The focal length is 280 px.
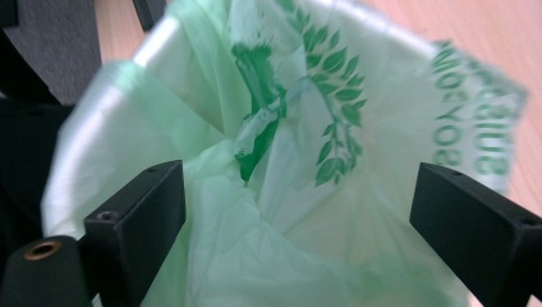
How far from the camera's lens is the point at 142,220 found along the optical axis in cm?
6.6

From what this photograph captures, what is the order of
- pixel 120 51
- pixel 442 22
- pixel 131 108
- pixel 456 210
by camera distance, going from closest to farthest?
pixel 456 210 < pixel 131 108 < pixel 120 51 < pixel 442 22

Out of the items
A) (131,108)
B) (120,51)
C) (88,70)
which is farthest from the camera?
(88,70)

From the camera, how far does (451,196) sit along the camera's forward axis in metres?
0.079

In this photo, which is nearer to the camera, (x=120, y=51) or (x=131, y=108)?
(x=131, y=108)

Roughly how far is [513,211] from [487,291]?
0.068ft

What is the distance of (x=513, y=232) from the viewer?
6.0 cm

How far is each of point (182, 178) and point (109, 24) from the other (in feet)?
0.860

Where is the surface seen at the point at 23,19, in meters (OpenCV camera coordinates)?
(-0.885, -0.479, 0.992)

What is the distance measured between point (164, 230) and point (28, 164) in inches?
12.72

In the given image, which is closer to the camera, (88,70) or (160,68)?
(160,68)

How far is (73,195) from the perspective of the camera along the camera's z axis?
0.084m

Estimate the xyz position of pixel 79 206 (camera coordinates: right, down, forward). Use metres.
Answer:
(-0.055, 0.015, 0.080)

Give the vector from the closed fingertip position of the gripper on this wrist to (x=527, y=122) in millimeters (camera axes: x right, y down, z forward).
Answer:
(254, -38, 170)

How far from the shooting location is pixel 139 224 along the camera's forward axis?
65mm

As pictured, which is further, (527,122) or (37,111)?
(37,111)

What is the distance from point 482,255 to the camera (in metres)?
0.069

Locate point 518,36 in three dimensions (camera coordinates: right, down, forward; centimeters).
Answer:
(27.7, -13.1, 30.9)

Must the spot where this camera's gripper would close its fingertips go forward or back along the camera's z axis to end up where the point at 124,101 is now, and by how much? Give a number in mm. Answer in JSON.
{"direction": "back", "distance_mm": 18}

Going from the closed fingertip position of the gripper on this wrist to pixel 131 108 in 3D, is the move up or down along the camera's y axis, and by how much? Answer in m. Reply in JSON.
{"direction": "up", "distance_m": 0.023}

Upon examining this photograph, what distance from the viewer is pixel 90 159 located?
87 mm

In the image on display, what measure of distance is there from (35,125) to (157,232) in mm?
352

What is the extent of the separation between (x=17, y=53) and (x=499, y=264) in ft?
1.768

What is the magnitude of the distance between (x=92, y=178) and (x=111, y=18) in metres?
0.257

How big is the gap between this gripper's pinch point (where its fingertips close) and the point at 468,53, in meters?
0.300

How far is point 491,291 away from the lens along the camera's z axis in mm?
67

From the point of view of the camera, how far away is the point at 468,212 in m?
0.073
